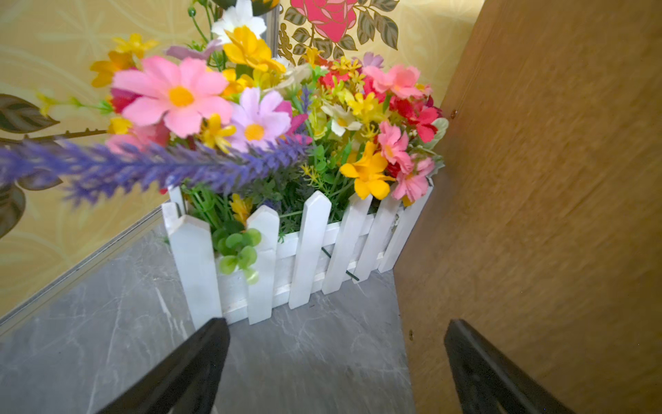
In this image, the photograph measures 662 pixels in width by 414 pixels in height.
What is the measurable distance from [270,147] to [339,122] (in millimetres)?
63

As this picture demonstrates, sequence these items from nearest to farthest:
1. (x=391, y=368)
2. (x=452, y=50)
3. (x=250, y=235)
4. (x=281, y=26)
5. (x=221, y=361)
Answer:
(x=221, y=361) → (x=250, y=235) → (x=391, y=368) → (x=452, y=50) → (x=281, y=26)

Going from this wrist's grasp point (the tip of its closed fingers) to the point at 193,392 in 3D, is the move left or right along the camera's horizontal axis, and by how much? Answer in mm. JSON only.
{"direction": "left", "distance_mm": 48}

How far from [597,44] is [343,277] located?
0.737 ft

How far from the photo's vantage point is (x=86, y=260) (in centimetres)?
25.6

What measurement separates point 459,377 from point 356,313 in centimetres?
14.4

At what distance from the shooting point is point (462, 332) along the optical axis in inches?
3.31

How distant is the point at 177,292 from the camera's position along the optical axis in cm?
20.5

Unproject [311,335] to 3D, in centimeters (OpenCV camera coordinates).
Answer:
(-1.9, 10.8, 19.9)

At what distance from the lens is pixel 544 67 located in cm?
12.3

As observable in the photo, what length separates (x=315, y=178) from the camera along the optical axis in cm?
15.5

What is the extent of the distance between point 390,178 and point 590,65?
0.096 meters

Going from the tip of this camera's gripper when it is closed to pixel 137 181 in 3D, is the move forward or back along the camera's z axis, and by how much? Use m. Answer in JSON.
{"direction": "back", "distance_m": 0.034}

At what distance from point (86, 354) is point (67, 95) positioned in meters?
0.206

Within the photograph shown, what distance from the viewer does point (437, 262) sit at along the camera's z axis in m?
0.188

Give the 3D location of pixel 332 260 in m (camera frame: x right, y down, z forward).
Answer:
(0.000, 0.049, 0.204)

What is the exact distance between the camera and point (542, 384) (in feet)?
0.312

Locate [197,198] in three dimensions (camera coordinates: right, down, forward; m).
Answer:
(-0.076, -0.001, 0.129)

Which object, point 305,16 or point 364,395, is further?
point 305,16

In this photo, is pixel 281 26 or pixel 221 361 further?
pixel 281 26

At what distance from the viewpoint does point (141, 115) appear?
76 mm

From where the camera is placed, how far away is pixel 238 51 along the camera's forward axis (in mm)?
124

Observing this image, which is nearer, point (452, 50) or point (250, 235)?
point (250, 235)

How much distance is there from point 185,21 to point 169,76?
302 millimetres

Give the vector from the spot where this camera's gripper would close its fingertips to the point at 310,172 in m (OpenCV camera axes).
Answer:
(-0.015, -0.068, 0.058)

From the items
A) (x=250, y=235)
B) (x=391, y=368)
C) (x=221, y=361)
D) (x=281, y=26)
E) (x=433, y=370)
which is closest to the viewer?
(x=221, y=361)

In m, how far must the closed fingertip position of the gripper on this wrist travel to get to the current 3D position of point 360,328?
0.132
